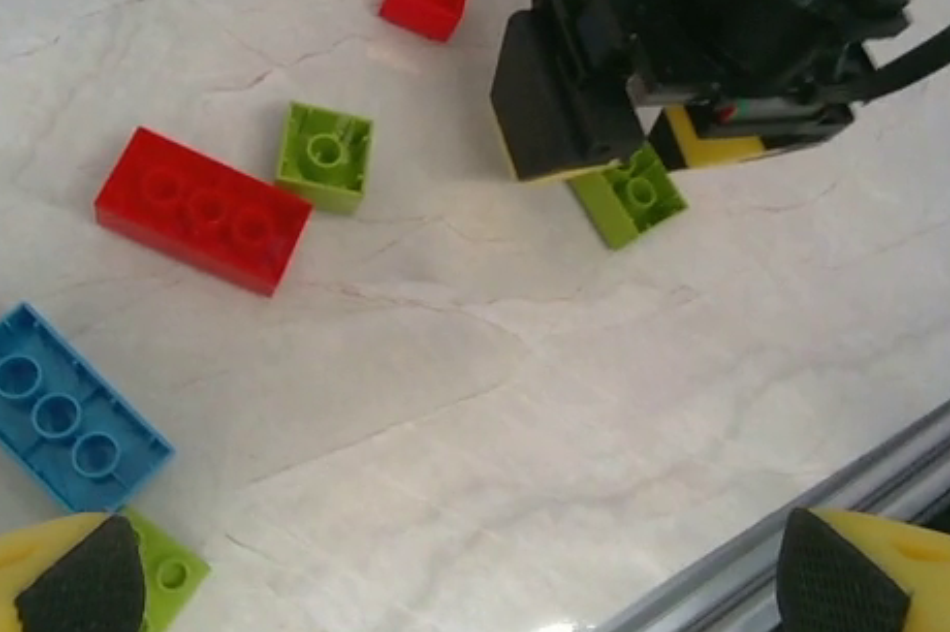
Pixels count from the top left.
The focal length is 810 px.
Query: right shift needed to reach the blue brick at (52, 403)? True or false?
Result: false
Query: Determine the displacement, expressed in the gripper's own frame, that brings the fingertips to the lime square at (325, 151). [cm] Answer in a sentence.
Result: It's 4.7 centimetres to the left, 2.6 centimetres down and 21.5 centimetres forward.
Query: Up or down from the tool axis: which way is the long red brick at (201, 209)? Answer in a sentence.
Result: It's down.
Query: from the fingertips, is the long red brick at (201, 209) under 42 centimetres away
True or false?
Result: true
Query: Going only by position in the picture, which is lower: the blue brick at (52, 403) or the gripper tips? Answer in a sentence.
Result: In the picture, the gripper tips appear lower than the blue brick at (52, 403).
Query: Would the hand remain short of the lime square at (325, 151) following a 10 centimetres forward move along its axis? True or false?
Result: true
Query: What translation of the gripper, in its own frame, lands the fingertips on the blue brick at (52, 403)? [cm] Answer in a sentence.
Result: The fingertips will meet the blue brick at (52, 403) after a gripper-frame move of 11.6 centimetres to the left, 7.0 centimetres down and 12.3 centimetres forward.
